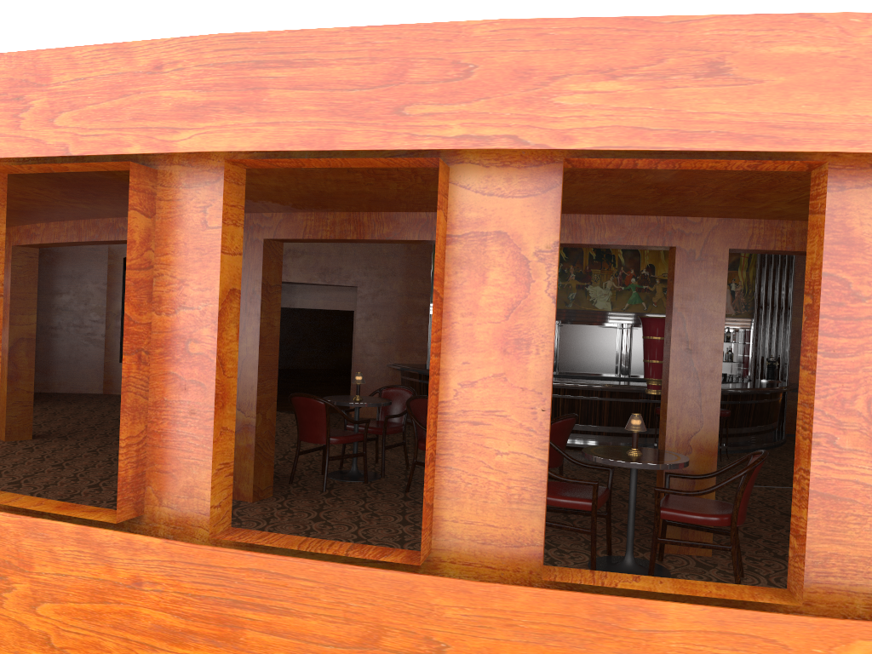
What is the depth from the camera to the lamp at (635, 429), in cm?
465.4
